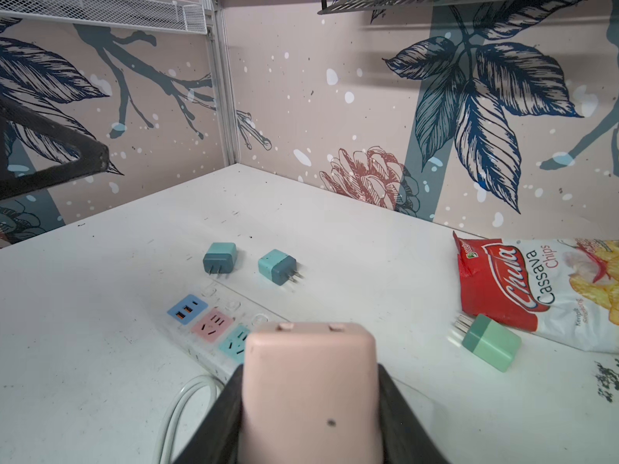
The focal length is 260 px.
How far does the spot at pixel (398, 361) lie from the point of view of this shot? Tell me briefly.
Looks like 0.30 m.

whats closer to the camera the spot at pixel (153, 206) or the spot at pixel (401, 374)
Answer in a sentence.
The closer one is the spot at pixel (401, 374).

Okay, the spot at pixel (25, 413) versus the spot at pixel (365, 20): which one's closer to the camera? Answer in a sentence.
It looks like the spot at pixel (25, 413) is nearer.

What depth would a depth sensor at the camera report for the spot at pixel (506, 183)? Answer in a sentence.
It's about 0.49 m away.

What's the distance to the spot at pixel (503, 210) from the camera position? Answer in a sentence.
It's about 0.50 m away.

